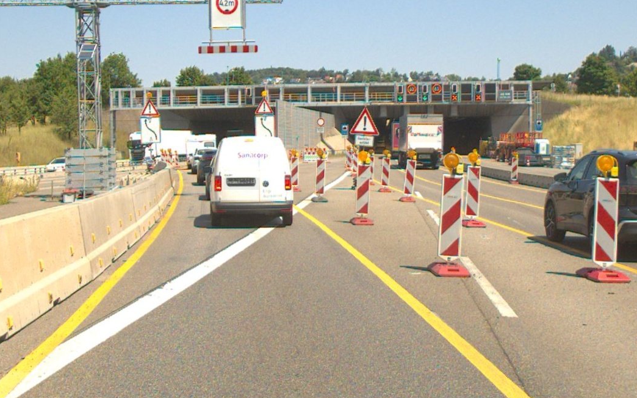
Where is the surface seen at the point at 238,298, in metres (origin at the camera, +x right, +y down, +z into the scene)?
(-0.85, 1.01, 10.48)

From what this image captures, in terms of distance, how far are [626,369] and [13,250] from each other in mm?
5175

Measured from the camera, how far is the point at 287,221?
21.0 m

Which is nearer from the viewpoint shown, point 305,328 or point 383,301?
point 305,328

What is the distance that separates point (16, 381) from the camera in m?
6.65

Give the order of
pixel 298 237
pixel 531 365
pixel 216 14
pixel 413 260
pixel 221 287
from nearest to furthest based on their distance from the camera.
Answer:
1. pixel 531 365
2. pixel 221 287
3. pixel 413 260
4. pixel 298 237
5. pixel 216 14

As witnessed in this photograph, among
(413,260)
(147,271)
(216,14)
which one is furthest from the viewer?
(216,14)

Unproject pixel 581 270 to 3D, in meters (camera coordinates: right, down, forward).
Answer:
(3.52, 0.91, 13.39)

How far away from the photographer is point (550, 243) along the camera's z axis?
17.6 meters

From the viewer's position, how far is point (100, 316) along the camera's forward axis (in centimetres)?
935

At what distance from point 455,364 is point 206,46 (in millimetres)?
26617

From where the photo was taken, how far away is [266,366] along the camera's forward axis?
7.29m

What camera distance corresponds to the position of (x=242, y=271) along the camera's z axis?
12.9 m

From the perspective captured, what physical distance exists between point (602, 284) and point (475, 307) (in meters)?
2.71

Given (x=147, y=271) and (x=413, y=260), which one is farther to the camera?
(x=413, y=260)

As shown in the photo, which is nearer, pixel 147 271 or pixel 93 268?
pixel 93 268

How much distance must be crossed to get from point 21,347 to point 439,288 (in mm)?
5206

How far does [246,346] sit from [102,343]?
118 centimetres

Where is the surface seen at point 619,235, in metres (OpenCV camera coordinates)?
(3.92, 0.45, 12.97)

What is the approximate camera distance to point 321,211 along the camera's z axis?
25.3 m

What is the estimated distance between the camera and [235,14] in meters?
33.1

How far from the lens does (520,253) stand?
15802 millimetres

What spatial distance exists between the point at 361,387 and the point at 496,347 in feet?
6.08
